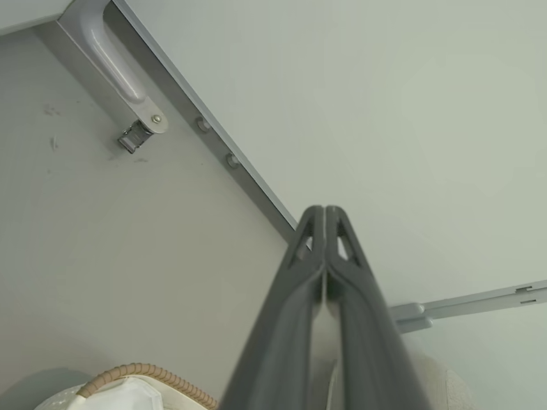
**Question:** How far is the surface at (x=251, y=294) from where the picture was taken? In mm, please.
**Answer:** 731

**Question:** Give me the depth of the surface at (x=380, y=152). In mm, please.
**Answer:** 622

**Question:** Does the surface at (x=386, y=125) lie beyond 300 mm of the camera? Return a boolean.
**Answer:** true

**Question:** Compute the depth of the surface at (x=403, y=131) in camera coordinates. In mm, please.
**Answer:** 581

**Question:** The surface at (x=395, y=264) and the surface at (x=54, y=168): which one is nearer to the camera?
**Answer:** surface at (x=54, y=168)

